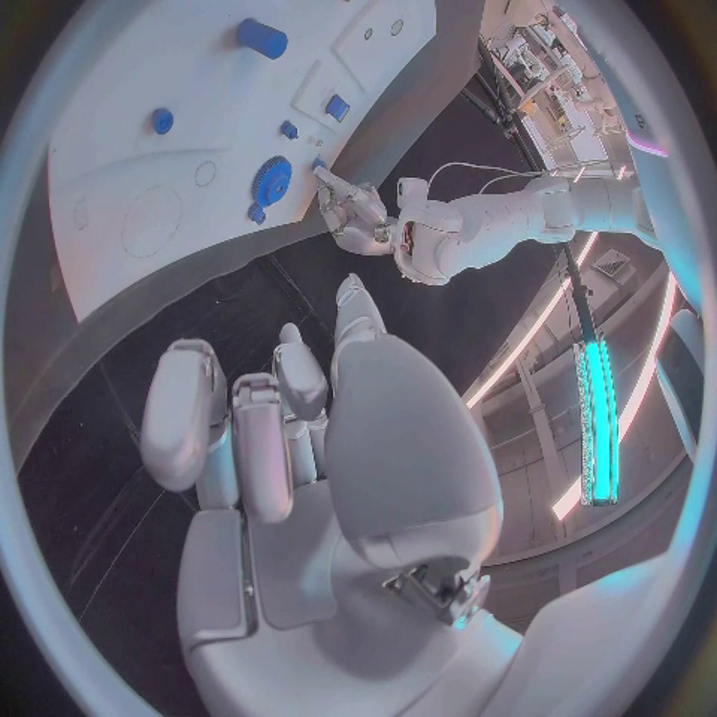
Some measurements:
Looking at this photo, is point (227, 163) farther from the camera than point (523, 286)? No.
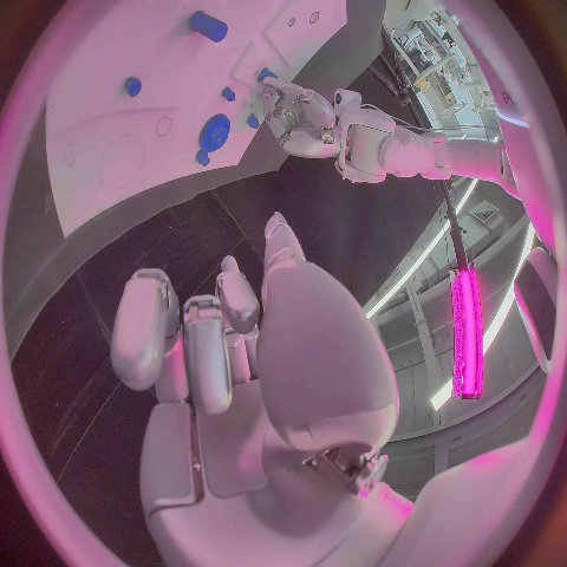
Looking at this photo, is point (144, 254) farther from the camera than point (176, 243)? No.
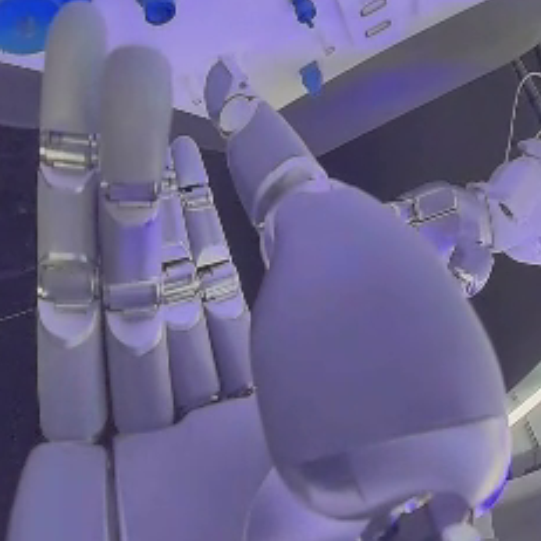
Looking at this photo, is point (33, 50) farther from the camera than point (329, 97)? No.
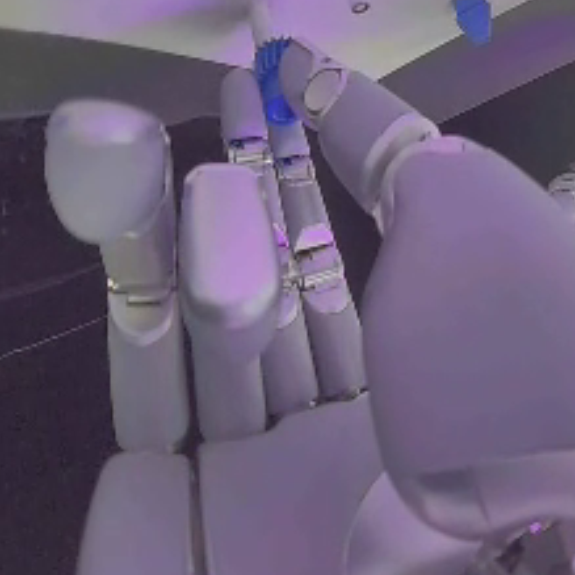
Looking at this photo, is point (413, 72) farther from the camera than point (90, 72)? Yes.
